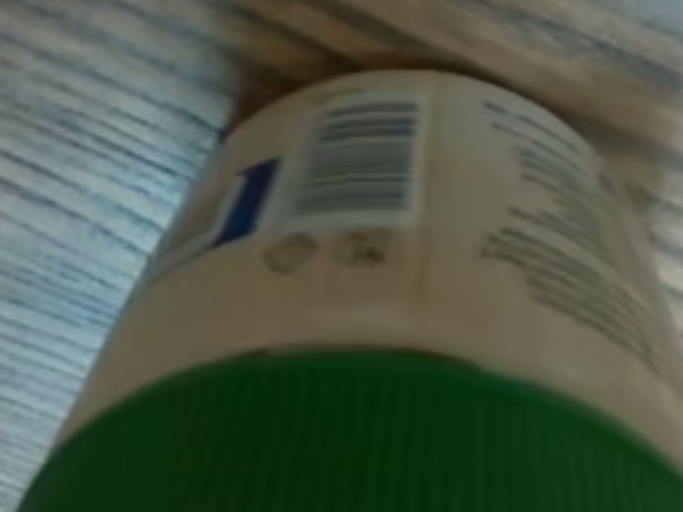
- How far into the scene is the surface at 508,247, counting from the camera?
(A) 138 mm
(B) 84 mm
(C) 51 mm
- B
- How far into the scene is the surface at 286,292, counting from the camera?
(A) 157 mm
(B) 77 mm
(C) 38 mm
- B
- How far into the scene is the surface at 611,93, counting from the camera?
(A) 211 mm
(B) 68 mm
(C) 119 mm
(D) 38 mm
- C
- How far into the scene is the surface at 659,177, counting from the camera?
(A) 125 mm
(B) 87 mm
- A
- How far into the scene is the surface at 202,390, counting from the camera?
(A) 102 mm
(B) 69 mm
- B
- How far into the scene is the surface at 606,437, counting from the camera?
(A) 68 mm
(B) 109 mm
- A
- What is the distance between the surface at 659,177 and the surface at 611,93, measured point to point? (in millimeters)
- 14 mm
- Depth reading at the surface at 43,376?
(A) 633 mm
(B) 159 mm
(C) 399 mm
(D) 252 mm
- B
